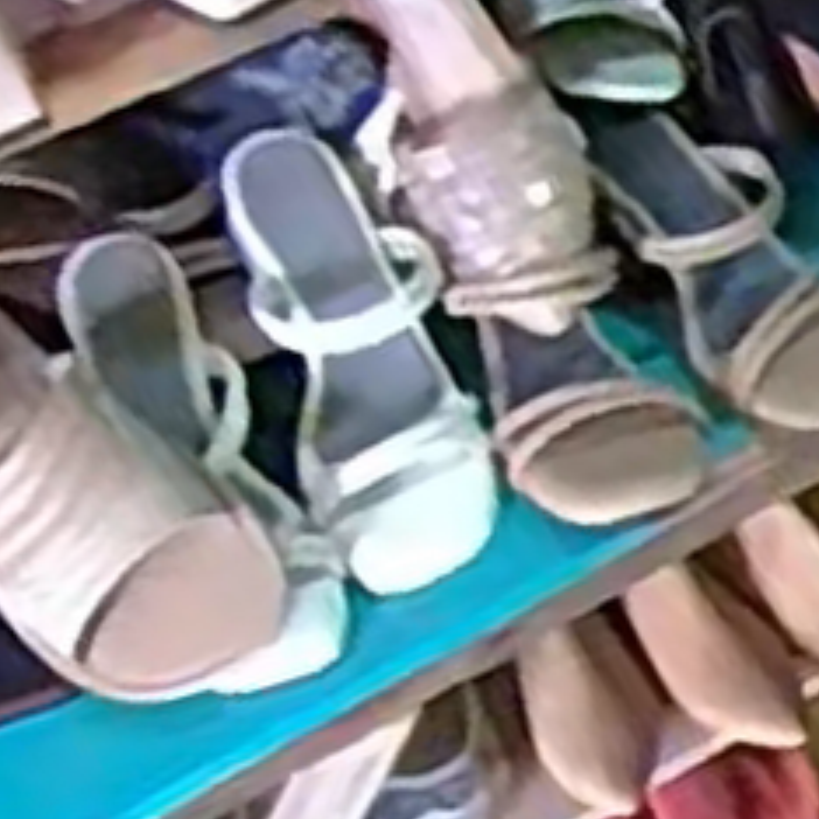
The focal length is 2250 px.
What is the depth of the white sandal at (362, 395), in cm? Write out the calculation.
Edges: (299, 128), (428, 586)
Actual size ~ 22.1 cm
Size in the image = sqrt((428 - 299)**2 + (586 - 128)**2) = 476 px
Distance = focal length * actual size / size in the image = 2250 * 22.1 / 476 = 104.5 cm
